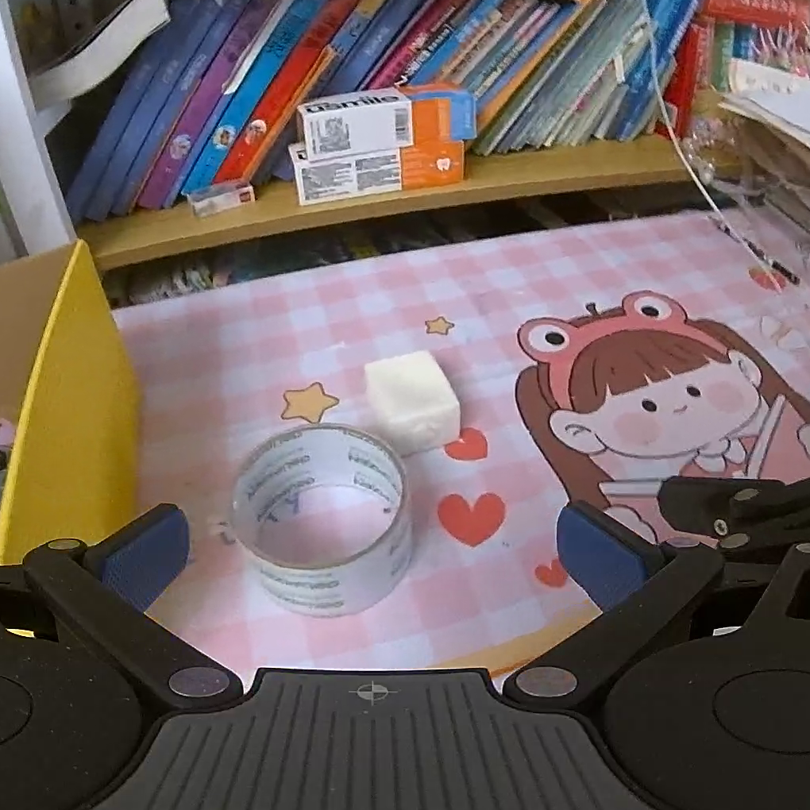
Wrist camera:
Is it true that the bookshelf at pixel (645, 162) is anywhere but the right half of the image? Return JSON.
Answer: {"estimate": "no"}
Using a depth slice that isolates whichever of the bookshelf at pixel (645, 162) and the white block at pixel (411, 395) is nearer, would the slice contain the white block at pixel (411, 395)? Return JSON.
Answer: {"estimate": "yes"}
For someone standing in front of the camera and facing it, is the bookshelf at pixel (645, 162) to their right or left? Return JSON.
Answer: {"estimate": "left"}
